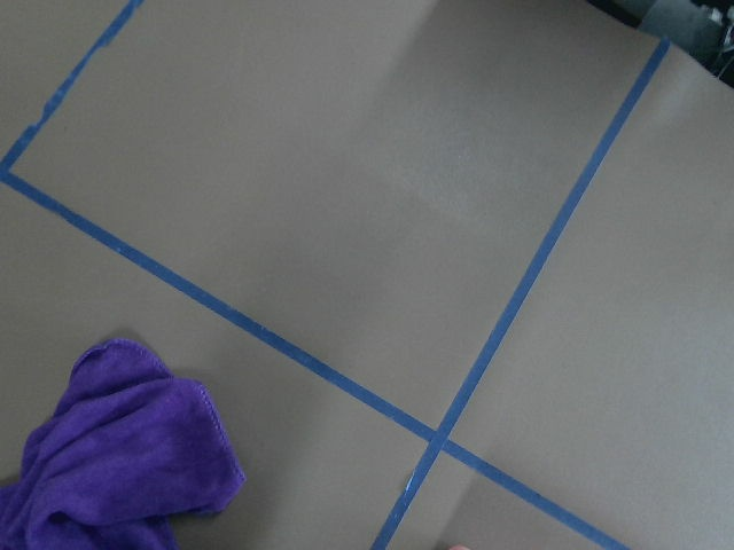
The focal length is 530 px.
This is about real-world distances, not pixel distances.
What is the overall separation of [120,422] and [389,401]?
0.20 metres

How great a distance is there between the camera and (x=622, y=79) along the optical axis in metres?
0.47

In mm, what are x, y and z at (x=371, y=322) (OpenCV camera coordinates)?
(2, 39, 418)

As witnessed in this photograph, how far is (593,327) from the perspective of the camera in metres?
0.43

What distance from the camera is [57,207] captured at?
0.41 metres

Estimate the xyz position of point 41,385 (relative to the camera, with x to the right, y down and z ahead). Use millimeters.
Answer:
(-244, 84, 395)

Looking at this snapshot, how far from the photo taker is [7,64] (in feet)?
1.40

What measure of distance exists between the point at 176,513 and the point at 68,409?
0.11m

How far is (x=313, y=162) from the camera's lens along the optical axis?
435 mm

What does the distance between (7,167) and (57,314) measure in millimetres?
124

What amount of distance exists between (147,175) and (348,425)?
25.2cm

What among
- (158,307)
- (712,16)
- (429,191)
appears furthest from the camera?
(712,16)

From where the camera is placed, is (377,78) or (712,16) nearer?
(377,78)

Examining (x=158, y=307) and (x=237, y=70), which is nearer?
(x=158, y=307)

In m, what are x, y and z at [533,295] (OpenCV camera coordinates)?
(0.135, 0.018, 0.432)

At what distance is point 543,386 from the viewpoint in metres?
0.42

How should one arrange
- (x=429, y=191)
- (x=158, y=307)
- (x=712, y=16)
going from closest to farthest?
(x=158, y=307)
(x=429, y=191)
(x=712, y=16)

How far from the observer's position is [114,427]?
1.237ft

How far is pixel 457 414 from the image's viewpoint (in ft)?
1.35

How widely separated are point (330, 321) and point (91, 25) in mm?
316

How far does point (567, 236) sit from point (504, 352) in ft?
0.37

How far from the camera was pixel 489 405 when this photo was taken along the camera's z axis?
41.5 cm

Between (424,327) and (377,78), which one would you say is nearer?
(424,327)
